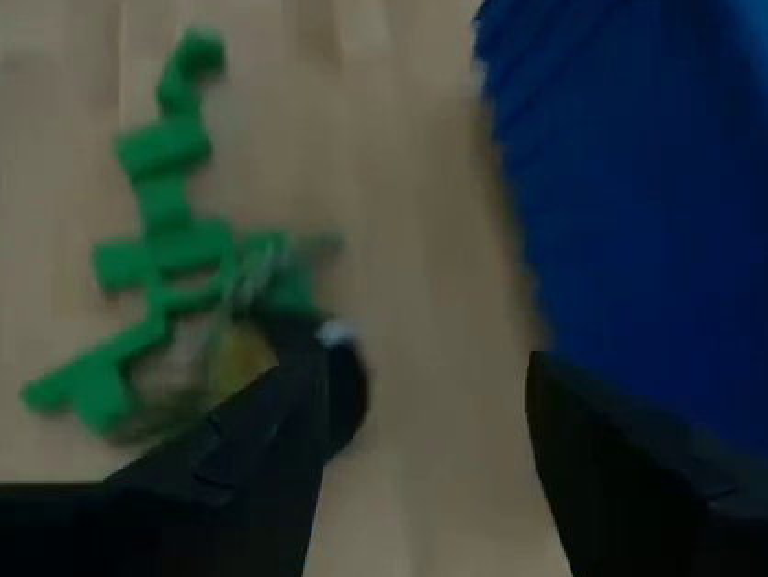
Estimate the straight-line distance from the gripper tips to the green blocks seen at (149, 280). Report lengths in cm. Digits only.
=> 32.6
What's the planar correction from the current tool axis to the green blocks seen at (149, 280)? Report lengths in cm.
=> left: 15.8, down: 8.8
